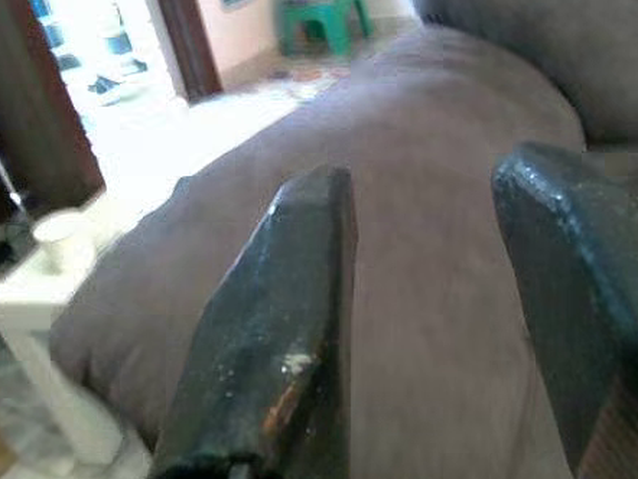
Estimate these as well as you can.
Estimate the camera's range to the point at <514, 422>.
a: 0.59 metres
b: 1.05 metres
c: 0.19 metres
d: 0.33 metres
d: 0.33 metres

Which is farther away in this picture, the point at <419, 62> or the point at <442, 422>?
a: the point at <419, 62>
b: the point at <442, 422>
a: the point at <419, 62>

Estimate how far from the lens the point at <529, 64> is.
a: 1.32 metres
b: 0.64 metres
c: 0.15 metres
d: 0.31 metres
b: 0.64 metres

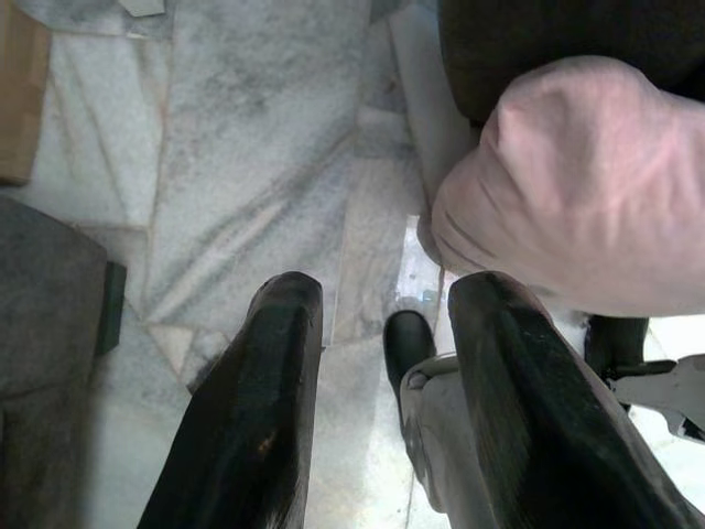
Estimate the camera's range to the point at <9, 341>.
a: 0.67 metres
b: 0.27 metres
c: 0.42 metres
c: 0.42 metres

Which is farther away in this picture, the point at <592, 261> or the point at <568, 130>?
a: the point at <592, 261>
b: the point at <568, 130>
a: the point at <592, 261>

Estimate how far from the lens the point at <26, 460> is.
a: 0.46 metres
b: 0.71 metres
a: 0.46 metres

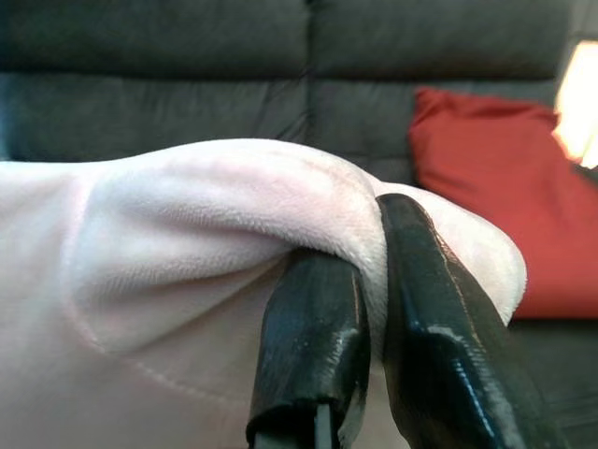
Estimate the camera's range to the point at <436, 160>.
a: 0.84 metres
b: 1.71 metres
a: 0.84 metres

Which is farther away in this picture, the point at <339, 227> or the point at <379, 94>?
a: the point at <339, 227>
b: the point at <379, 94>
b: the point at <379, 94>

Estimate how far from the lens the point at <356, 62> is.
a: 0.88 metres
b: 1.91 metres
a: 0.88 metres

